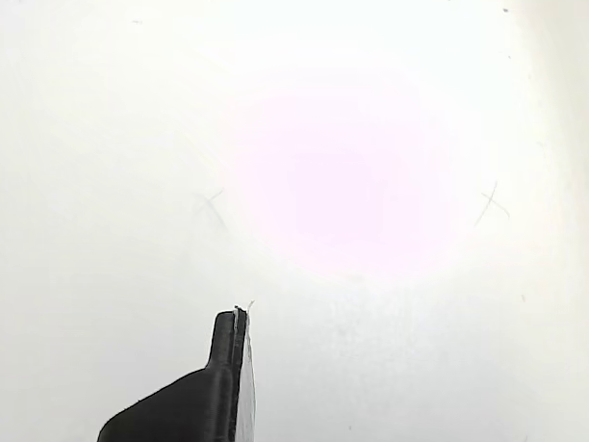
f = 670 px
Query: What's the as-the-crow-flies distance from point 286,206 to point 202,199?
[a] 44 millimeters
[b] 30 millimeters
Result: [b] 30 millimeters
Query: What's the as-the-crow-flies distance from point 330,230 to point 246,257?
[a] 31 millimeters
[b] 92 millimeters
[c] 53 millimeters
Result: [a] 31 millimeters
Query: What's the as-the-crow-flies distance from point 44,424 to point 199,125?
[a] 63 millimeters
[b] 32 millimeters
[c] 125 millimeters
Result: [c] 125 millimeters
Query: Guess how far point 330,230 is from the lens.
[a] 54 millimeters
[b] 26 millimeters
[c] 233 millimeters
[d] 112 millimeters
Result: [c] 233 millimeters
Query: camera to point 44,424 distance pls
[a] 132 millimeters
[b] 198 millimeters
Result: [b] 198 millimeters
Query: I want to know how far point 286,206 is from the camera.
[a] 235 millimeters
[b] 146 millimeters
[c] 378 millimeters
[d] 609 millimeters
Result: [a] 235 millimeters
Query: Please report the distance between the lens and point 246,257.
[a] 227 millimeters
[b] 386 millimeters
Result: [a] 227 millimeters
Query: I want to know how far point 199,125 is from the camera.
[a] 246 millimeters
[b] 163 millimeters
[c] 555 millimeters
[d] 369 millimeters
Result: [a] 246 millimeters
